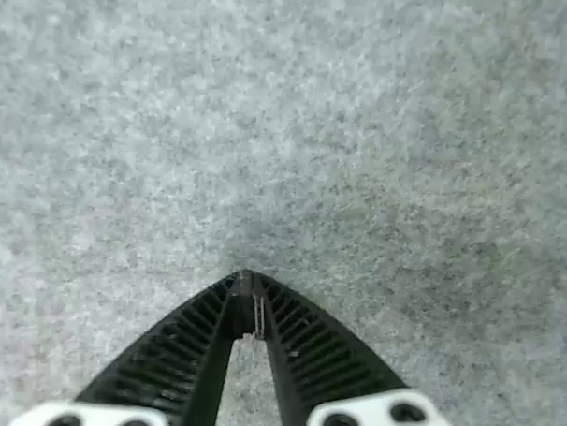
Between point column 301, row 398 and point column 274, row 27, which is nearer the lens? Point column 301, row 398, by the look of it.
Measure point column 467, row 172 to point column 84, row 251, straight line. Straight line: 0.108 m.
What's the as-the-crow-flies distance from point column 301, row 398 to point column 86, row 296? Somewhere around 0.074 m.
